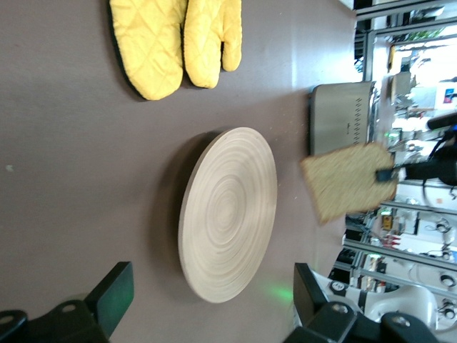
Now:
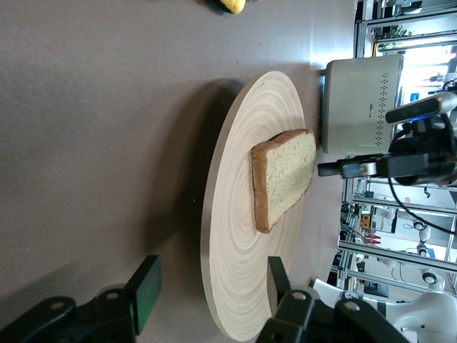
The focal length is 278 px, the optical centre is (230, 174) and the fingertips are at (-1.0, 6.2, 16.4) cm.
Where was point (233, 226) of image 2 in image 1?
[209, 229]
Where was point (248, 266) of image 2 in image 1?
[225, 256]
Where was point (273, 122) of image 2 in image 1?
[242, 156]
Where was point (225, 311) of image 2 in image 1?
[203, 285]
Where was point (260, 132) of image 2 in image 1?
[232, 164]
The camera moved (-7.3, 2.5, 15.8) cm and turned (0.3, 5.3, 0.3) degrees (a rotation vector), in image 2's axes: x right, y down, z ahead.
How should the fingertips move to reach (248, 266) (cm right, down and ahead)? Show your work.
Same point in image 1: (225, 256)
Lens distortion: small
With the camera's turn undone = (225, 256) rotated by (-0.3, -5.3, -0.3) degrees = (200, 258)
Parallax in x = 200 - 248 = -48 px
Pixels from centre = 200 - 230 = -30 px
Depth = (focal length × move right - pixels from centre × move ahead) / parallax = (278 × (-7.3) - (-30) × 15.8) / (-48) = (-2029.4 - (-474)) / (-48) = -1555.4 / (-48) = 32.4 cm
Right of the camera = (x - centre x) × depth / focal length = (248 - 230) × 32.4 / 278 = 2.1 cm
Down from the camera = (y - centre y) × depth / focal length = (266 - 174) × 32.4 / 278 = 10.7 cm
Offset = (right, down, depth) - fingertips = (2.1, 10.7, 32.4) - (-1.0, 6.2, 16.4) = (3.1, 4.5, 16.0) cm
Is that point where the fingertips would close? no
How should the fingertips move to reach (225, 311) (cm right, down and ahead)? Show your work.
Same point in image 1: (203, 285)
Lens distortion: small
With the camera's turn undone = (203, 285) rotated by (-0.3, -5.3, -0.3) degrees = (177, 288)
Parallax in x = 177 - 225 = -48 px
Pixels from centre = 177 - 230 = -53 px
Depth = (focal length × move right - pixels from centre × move ahead) / parallax = (278 × (-7.3) - (-53) × 15.8) / (-48) = (-2029.4 - (-837.4)) / (-48) = -1192 / (-48) = 24.8 cm
Right of the camera = (x - centre x) × depth / focal length = (225 - 230) × 24.8 / 278 = -0.4 cm
Down from the camera = (y - centre y) × depth / focal length = (311 - 174) × 24.8 / 278 = 12.2 cm
Offset = (right, down, depth) - fingertips = (-0.4, 12.2, 24.8) - (-1.0, 6.2, 16.4) = (0.6, 6.0, 8.4) cm
Is that point where the fingertips would close? no
